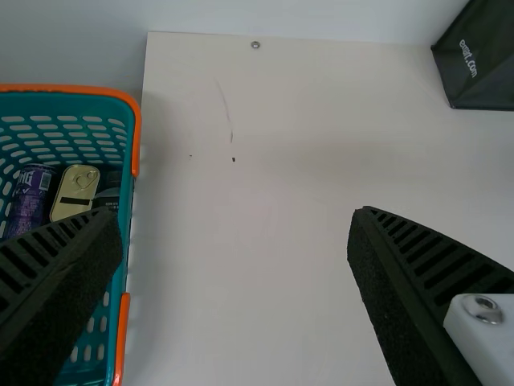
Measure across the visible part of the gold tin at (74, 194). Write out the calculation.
Real size: about 5.7 cm
Opposite edges: (58, 189), (92, 200)
Size in the image = sqrt((92 - 58)^2 + (200 - 189)^2) = 36 px
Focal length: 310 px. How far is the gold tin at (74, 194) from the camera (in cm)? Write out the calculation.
Distance from the camera = focal length * real size / size in the image = 310 * 5.7 / 36 = 49.1 cm
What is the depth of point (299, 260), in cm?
39.0
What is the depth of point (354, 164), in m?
0.449
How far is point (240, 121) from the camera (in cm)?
45.5
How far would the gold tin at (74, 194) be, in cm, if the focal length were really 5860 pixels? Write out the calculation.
Distance from the camera = focal length * real size / size in the image = 5860 * 5.7 / 36 = 927.8 cm
